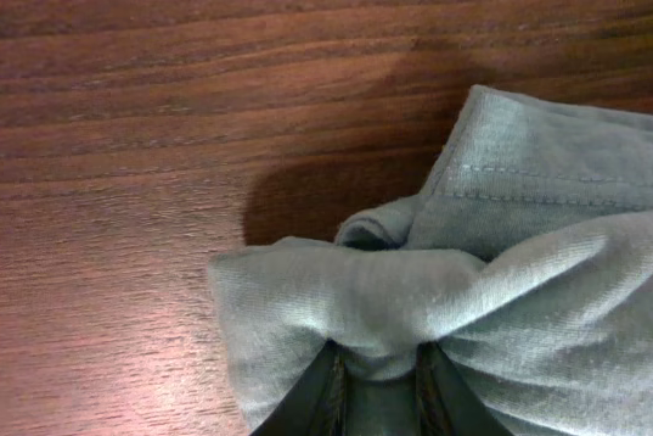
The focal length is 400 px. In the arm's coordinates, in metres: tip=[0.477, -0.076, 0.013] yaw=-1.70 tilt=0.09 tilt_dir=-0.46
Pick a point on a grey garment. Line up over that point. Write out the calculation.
Grey garment: at (570, 260)
Going straight down, the gripper lands at: (380, 360)
Error right in the picture ≈ 0.043 m
Error up in the picture ≈ 0.026 m
Picture right, in the arm's axes = (cos(yaw), sin(yaw)) = (cos(-1.70), sin(-1.70)) = (-0.129, -0.992)
Picture up, in the arm's axes = (-sin(yaw), cos(yaw)) = (0.992, -0.129)
Move = error right × picture right + error up × picture up = 0.043 × (-0.129, -0.992) + 0.026 × (0.992, -0.129) = (0.020, -0.046) m
Target = tip + move = (0.477, -0.076) + (0.020, -0.046) = (0.497, -0.122) m
Distance to move = √(0.020² + (-0.046)²) = 0.050 m
Lined up before the move (within 0.02 m)? 0.050 ≥ 0.02, so no
